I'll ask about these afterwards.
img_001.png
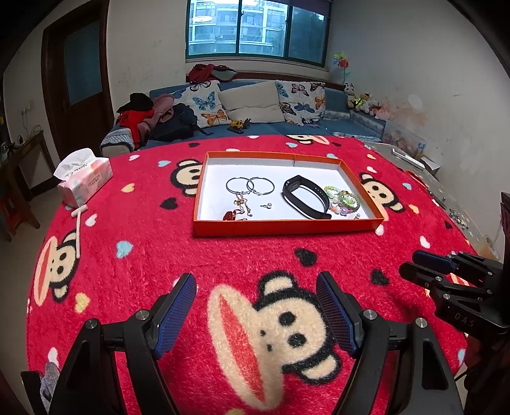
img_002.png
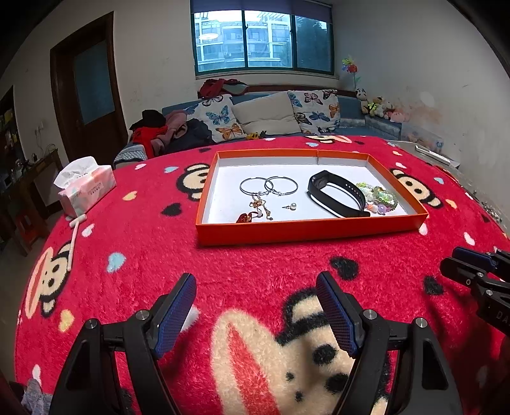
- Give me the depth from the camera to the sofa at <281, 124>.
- The sofa at <281, 124> lies at roughly 1.656 metres from the camera.
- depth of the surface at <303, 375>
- The surface at <303, 375> lies at roughly 0.106 metres from the camera.
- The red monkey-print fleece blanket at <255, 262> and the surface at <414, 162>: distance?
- The estimated distance from the surface at <414, 162> to the red monkey-print fleece blanket at <255, 262> is 0.514 metres.
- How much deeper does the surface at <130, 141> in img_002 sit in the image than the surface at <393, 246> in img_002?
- Behind the surface at <393, 246> in img_002, at a greater camera distance, sits the surface at <130, 141> in img_002, by 1.040 metres.
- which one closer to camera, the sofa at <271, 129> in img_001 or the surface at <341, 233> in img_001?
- Out of the sofa at <271, 129> in img_001 and the surface at <341, 233> in img_001, closest to the camera is the surface at <341, 233> in img_001.
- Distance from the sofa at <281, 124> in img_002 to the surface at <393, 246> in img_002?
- In the real scene, the surface at <393, 246> in img_002 and the sofa at <281, 124> in img_002 are separated by 1.736 metres, point to point.
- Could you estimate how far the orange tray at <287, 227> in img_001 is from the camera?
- The z-distance from the camera to the orange tray at <287, 227> in img_001 is 0.266 metres.
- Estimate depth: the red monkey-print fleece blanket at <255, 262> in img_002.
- By my estimate, the red monkey-print fleece blanket at <255, 262> in img_002 is 0.190 metres from the camera.
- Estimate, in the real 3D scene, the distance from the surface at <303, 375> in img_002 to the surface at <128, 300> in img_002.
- Going straight from the surface at <303, 375> in img_002 to the surface at <128, 300> in img_002 covers 0.171 metres.
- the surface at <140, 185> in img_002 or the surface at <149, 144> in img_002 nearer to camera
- Out of the surface at <140, 185> in img_002 and the surface at <149, 144> in img_002, closest to the camera is the surface at <140, 185> in img_002.
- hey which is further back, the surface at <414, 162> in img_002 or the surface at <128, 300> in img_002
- Between the surface at <128, 300> in img_002 and the surface at <414, 162> in img_002, the one that lies farther from the camera is the surface at <414, 162> in img_002.
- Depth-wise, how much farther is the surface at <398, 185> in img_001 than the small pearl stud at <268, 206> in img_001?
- The difference in camera distance, the surface at <398, 185> in img_001 minus the small pearl stud at <268, 206> in img_001, is 0.101 metres.
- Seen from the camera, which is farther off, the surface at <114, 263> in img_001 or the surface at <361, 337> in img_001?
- For the surface at <114, 263> in img_001 versus the surface at <361, 337> in img_001, the deeper object is the surface at <114, 263> in img_001.
